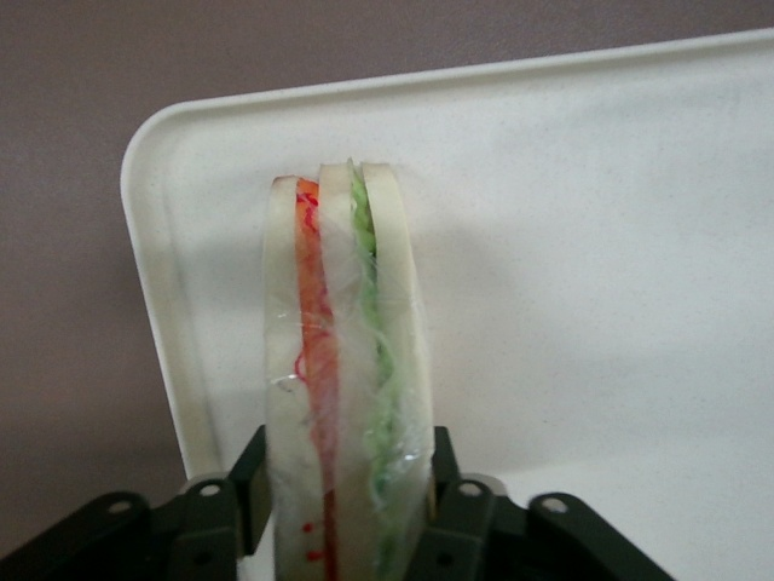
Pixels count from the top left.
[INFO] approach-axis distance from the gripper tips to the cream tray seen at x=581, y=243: 0.030 metres
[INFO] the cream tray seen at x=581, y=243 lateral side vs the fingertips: Right
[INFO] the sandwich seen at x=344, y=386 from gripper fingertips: 0.048 metres
